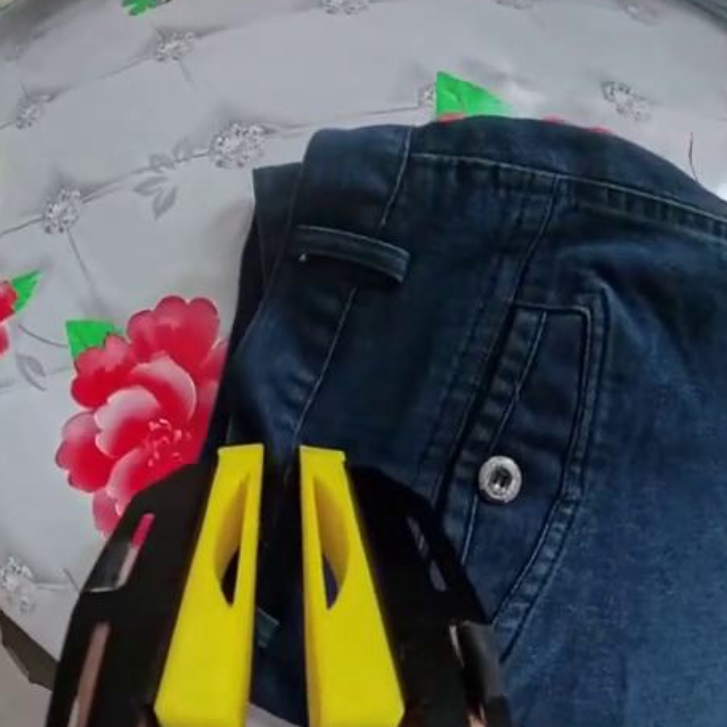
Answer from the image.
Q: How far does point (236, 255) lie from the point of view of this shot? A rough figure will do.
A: 23cm.
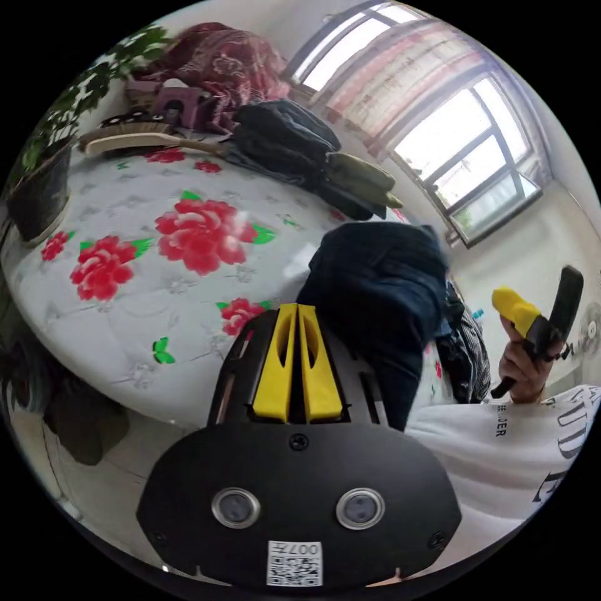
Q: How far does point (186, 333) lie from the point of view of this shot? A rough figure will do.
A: 21cm.
